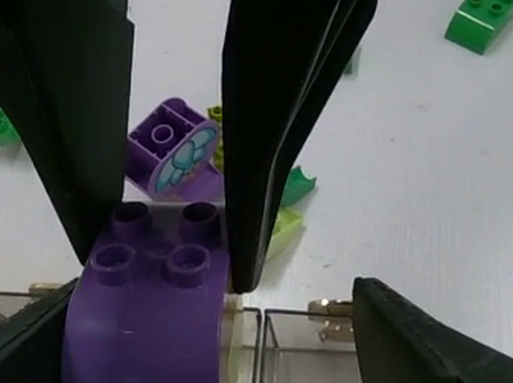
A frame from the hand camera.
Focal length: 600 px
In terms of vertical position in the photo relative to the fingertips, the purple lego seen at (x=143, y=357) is further down.
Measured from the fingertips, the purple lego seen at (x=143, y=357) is 4cm away.
